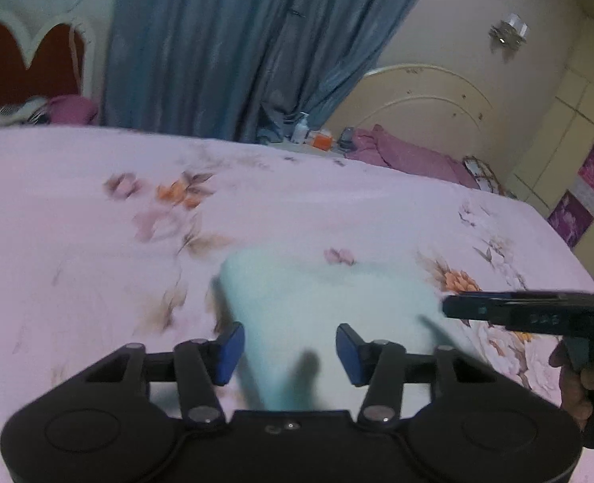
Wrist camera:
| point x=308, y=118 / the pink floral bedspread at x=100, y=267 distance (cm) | 149 |
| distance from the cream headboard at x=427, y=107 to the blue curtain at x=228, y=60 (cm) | 127 |
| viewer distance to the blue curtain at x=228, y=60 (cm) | 121 |
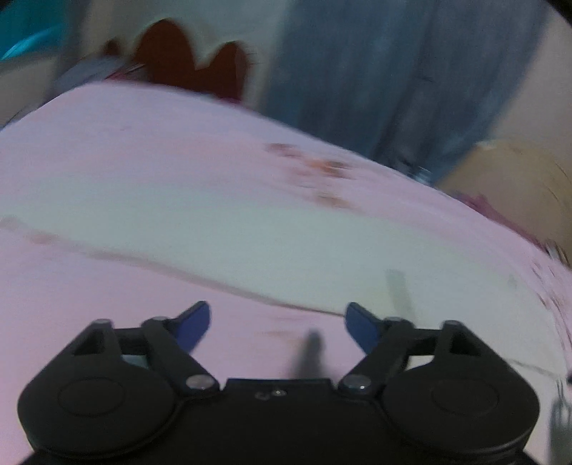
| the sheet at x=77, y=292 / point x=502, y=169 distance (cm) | 201 |
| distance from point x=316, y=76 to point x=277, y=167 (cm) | 130 |
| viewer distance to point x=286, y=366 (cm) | 15 |
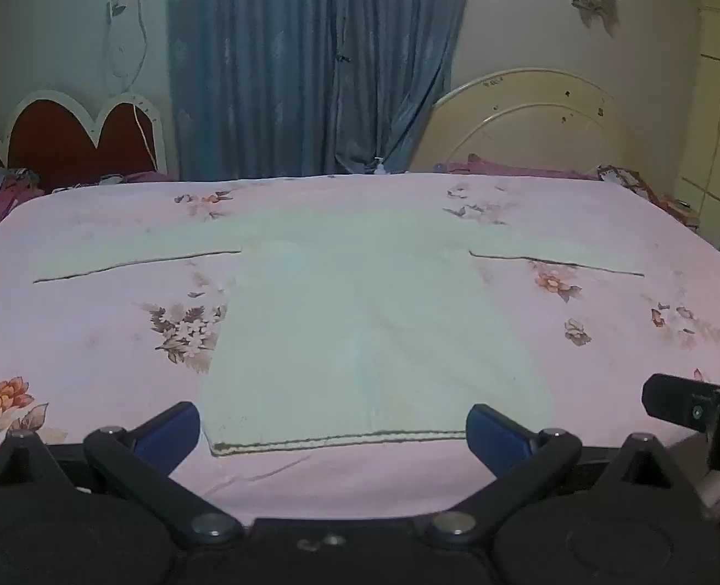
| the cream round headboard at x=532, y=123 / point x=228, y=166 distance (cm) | 167 |
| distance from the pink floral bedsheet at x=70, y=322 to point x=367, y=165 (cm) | 178 |
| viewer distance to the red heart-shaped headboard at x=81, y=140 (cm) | 173 |
